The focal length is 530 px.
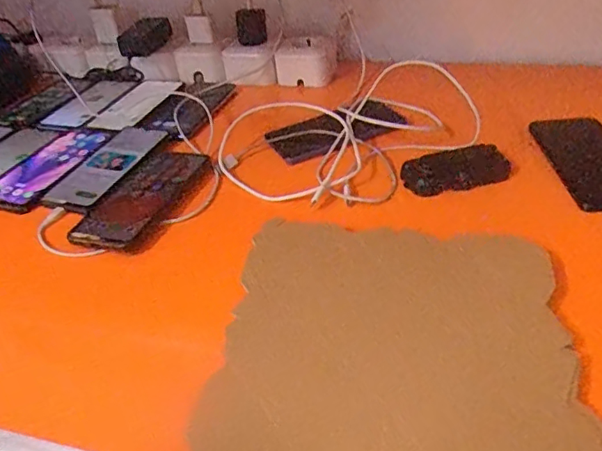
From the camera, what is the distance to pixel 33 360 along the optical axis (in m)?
0.730

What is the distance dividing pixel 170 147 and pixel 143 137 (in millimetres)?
41

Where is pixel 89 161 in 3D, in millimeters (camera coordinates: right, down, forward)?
(-256, -78, 635)

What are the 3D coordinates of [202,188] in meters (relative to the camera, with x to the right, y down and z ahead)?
(-0.107, -0.040, 0.574)

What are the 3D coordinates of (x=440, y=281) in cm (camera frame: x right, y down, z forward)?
(11.8, 4.7, 45.0)

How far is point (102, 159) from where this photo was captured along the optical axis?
0.634 meters

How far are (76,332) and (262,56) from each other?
470mm

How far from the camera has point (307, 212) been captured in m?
0.548

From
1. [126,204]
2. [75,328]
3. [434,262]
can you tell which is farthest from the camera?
[75,328]

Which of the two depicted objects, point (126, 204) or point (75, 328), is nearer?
point (126, 204)

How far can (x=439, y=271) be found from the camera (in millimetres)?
453

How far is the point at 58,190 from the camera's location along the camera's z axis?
597 millimetres

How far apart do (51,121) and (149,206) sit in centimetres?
31.4

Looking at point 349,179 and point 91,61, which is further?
point 91,61

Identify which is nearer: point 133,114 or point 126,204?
point 126,204

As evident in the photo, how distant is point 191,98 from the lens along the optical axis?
2.340 feet

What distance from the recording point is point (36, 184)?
61.0 cm

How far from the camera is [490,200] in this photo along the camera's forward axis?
0.555 metres

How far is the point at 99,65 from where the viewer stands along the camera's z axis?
2.800 ft

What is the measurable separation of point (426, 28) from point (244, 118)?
42.1 cm

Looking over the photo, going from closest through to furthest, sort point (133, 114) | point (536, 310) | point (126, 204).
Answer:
point (536, 310) < point (126, 204) < point (133, 114)

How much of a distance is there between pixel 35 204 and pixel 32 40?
1.296ft

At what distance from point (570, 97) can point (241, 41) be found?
46.0 cm
